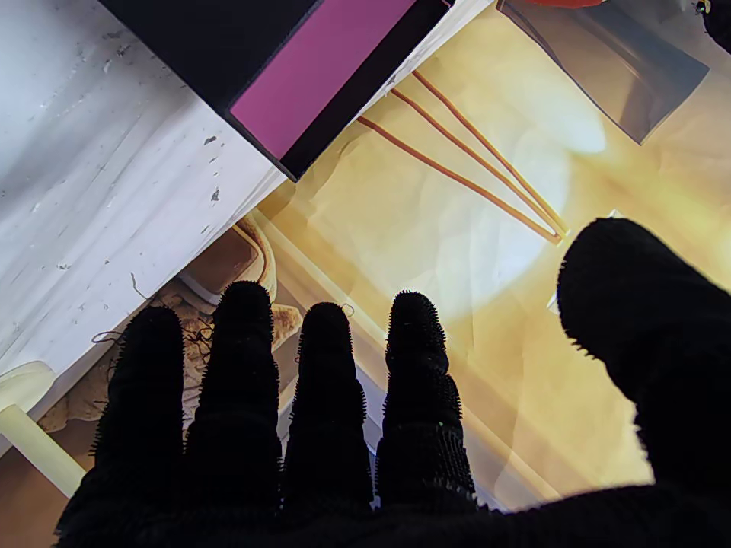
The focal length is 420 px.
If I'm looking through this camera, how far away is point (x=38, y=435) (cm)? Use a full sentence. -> Relative to the camera, point (x=38, y=435) sits at a depth of 29.6 centimetres.
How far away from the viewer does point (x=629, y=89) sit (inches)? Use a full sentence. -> From the viewpoint of this photo, point (x=629, y=89) is 34.5 inches away.
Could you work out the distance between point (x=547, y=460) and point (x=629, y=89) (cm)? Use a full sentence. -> Measured point to point, point (x=547, y=460) and point (x=629, y=89) are 72.8 centimetres apart.
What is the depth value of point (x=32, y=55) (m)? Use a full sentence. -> From where the picture was taken, point (x=32, y=55) is about 0.127 metres away.
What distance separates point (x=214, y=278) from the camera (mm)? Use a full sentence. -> Measured from the camera, point (x=214, y=278) is 529 millimetres away.
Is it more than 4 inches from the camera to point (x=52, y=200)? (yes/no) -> yes
